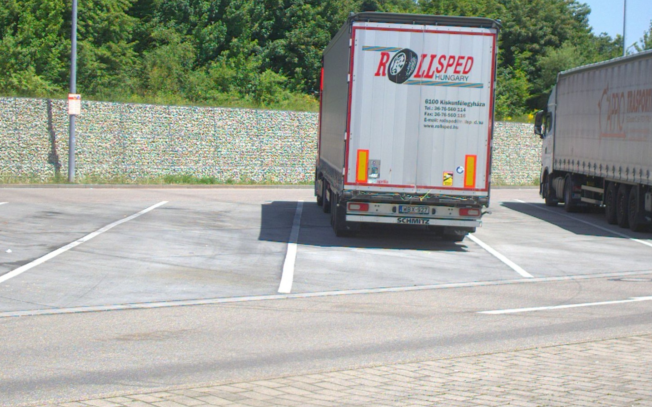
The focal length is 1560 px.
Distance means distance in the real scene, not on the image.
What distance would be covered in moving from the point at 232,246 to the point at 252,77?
1280 inches

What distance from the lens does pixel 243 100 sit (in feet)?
186

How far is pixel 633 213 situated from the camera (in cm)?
3645

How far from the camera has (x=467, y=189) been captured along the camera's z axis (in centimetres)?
2680

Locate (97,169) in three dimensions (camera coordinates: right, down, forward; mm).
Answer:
(-7206, -1053, 48979)

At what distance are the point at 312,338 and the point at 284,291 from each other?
18.2 ft

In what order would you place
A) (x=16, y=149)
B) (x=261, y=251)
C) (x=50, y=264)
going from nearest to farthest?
(x=50, y=264) → (x=261, y=251) → (x=16, y=149)

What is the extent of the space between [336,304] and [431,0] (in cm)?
5513

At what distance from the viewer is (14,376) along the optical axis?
35.8 ft

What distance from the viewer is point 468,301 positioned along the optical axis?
58.8ft

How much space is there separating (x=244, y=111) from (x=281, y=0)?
7347 millimetres

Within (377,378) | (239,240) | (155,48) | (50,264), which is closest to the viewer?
(377,378)

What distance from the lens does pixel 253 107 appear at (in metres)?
54.1

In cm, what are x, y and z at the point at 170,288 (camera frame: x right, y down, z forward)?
(-190, 103, 1900)

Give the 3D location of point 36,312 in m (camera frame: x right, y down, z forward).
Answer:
(-3.04, 1.14, 16.34)

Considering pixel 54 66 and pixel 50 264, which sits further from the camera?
pixel 54 66

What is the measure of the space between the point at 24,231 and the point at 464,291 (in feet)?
33.5

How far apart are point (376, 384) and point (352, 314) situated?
633cm

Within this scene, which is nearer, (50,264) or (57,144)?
(50,264)

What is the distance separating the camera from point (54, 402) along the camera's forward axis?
956 centimetres

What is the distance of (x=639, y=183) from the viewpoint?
35.8 metres

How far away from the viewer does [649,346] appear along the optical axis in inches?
479

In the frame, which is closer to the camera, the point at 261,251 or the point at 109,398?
the point at 109,398
